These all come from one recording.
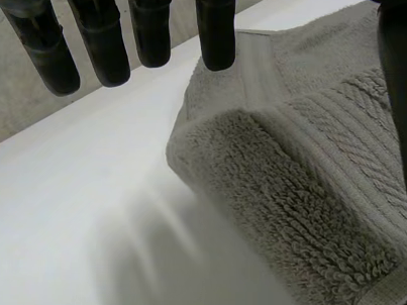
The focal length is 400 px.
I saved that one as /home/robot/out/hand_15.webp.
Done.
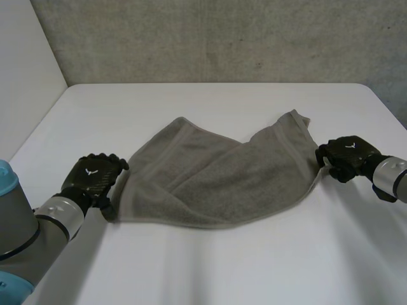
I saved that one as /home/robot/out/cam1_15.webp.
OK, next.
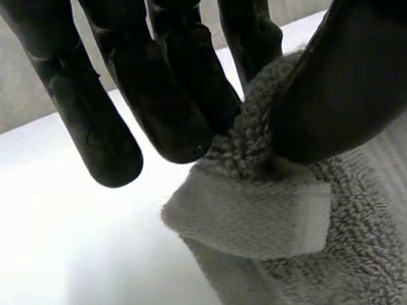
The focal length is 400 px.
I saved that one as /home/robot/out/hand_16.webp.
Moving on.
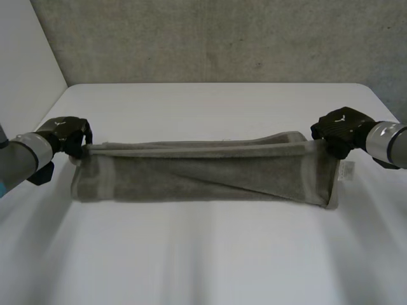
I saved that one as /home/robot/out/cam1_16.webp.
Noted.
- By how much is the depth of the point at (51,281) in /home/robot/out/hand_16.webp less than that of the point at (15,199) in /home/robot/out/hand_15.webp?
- 13.2 centimeters
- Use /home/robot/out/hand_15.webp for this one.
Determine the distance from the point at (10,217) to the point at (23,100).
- 36.4 centimeters
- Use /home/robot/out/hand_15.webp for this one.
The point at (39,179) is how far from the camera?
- 39.6 centimeters
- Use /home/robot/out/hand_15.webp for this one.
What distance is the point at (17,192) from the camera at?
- 38.9 centimeters
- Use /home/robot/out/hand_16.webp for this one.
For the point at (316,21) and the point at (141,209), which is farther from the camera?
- the point at (316,21)
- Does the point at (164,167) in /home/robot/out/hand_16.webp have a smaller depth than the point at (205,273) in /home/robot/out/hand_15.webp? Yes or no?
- no
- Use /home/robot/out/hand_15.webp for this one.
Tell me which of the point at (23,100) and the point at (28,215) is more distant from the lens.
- the point at (23,100)
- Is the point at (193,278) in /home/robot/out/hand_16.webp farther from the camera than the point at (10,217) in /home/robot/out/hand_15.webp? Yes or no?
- no
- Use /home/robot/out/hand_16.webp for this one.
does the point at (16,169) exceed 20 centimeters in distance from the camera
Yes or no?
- yes
